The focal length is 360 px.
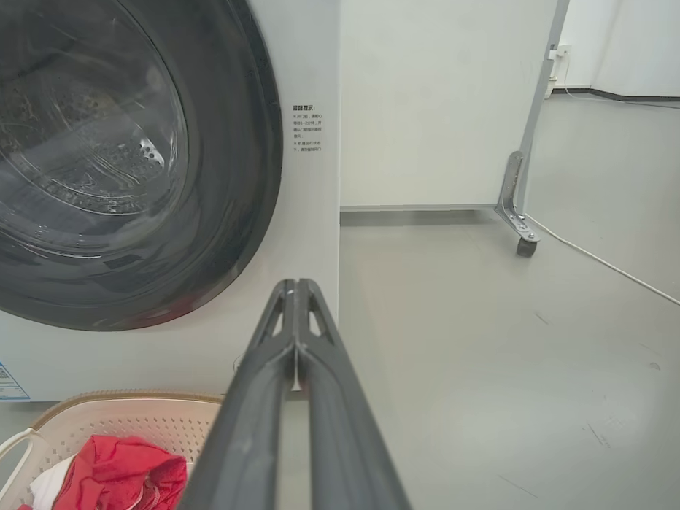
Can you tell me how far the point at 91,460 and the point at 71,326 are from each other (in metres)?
0.177

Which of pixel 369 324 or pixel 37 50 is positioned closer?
pixel 37 50

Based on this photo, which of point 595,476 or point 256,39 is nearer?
point 256,39

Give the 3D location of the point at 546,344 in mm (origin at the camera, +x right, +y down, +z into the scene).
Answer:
(416, 181, 741)

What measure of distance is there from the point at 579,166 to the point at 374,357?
1.519 m

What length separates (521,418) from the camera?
1.936 feet

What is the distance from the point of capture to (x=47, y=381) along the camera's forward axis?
52.8 centimetres

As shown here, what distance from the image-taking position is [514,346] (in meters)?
0.734

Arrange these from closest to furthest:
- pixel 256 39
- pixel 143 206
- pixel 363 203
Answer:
pixel 256 39 < pixel 143 206 < pixel 363 203

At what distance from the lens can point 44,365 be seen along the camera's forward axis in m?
0.510

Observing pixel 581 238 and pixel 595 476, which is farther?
pixel 581 238

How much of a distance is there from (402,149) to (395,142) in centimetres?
2.9

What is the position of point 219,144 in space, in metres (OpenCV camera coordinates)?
(-0.127, -0.115, 0.373)

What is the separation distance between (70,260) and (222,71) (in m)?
0.301

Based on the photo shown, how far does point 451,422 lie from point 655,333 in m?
0.512

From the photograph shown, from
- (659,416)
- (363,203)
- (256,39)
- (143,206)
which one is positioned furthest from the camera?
(363,203)

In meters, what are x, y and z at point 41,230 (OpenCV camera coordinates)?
(-0.373, -0.032, 0.413)

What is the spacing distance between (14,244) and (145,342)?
0.692ft

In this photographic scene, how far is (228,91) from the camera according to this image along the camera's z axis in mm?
346

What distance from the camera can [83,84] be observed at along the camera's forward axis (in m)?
0.374

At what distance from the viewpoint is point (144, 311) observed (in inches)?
17.47

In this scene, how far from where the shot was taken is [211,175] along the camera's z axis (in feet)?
1.277

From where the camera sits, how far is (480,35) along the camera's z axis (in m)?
0.900
